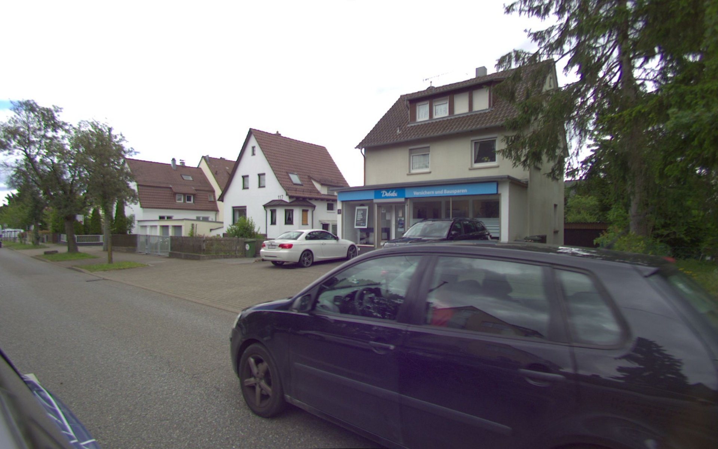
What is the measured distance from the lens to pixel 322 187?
31.8 metres

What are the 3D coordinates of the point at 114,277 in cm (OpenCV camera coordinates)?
(-850, 187, 1328)

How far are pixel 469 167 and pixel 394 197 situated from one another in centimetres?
378

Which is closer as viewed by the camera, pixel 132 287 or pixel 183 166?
pixel 132 287

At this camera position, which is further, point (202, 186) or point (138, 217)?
point (202, 186)

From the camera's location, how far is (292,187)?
97.5 ft

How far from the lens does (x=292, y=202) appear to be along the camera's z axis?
29011mm

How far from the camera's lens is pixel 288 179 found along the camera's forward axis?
99.1ft

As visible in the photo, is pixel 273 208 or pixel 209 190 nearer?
pixel 273 208

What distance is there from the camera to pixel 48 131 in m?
22.4

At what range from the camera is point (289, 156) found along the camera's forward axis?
107 ft

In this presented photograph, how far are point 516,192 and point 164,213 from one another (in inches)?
1685

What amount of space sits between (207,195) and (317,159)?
2233 centimetres

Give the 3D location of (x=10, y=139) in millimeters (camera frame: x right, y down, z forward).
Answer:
(-21425, -5091, 23328)

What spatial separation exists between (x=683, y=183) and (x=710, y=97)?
16.4 ft

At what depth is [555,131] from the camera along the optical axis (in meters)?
11.4

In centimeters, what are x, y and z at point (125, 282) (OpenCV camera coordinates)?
(-718, 181, 1173)

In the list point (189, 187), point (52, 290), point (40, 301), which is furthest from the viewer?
point (189, 187)

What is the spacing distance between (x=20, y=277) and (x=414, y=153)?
16852 millimetres

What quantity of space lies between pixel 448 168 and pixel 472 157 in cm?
118

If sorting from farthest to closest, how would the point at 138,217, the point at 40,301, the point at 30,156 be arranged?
the point at 138,217 > the point at 30,156 > the point at 40,301

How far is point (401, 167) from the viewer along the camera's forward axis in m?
19.1

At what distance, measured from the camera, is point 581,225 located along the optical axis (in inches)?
1035
